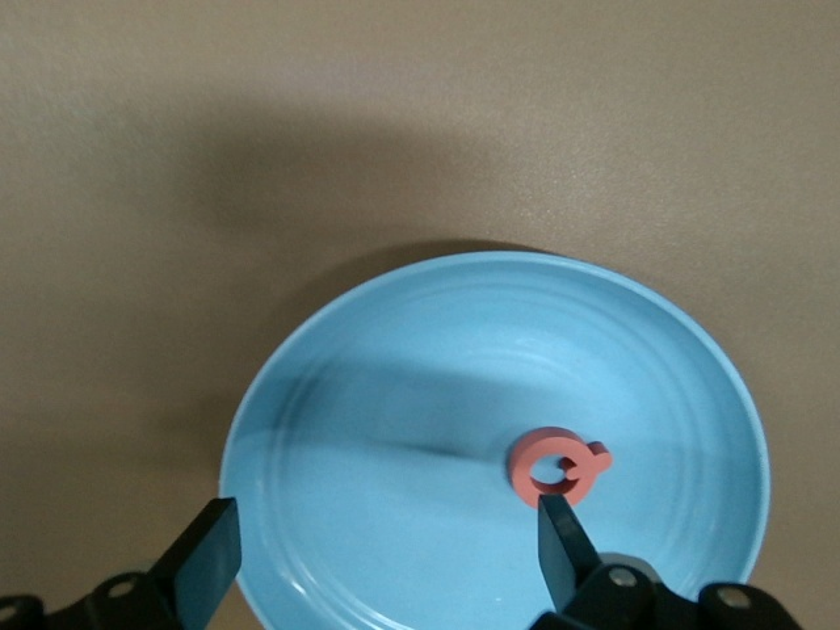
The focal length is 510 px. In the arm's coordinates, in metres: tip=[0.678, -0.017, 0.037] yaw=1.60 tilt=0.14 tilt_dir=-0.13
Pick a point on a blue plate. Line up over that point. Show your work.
Blue plate: pixel (395, 393)
Where the gripper would land: (396, 448)
Offset right in the image ≈ 0.001 m
Offset up in the image ≈ 0.023 m
Image right, in the arm's axes = (cos(yaw), sin(yaw)) = (cos(1.60), sin(1.60)) = (-0.029, 1.000)
Image up, in the arm's axes = (-sin(yaw), cos(yaw)) = (-1.000, -0.029)
Move = offset right · image right + offset up · image up = 0.001 · (-0.029, 1.000) + 0.023 · (-1.000, -0.029) = (-0.023, 0.000) m
Goal = tip + move = (0.678, -0.017) + (-0.023, 0.000) = (0.655, -0.017) m
Distance to move = √((-0.023)² + 0.000²) = 0.023 m
Already lined up (within 0.02 m)? 0.023 ≥ 0.02, so no
